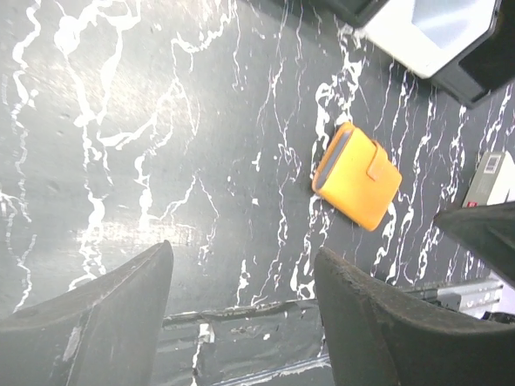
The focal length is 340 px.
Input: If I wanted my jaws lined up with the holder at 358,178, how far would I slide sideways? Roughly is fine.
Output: 11 centimeters right
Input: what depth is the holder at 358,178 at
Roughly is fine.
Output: 34 centimeters
